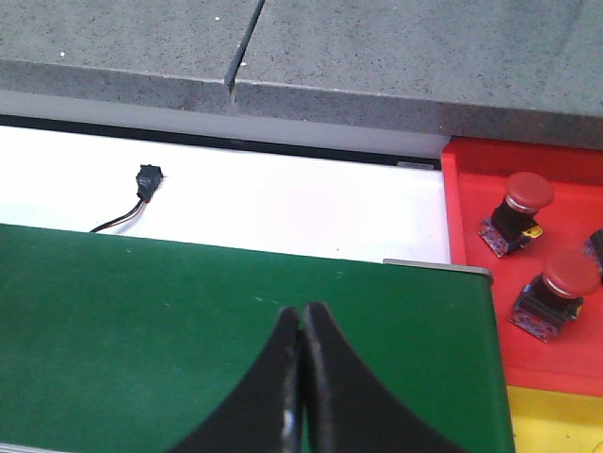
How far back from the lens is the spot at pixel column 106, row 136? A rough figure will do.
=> about 522 mm
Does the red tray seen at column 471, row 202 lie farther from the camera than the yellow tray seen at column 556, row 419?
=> yes
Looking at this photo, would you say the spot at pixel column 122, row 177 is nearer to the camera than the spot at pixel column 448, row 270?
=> no
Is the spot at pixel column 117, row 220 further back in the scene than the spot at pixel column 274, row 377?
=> yes
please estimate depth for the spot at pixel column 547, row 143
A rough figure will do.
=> about 438 mm
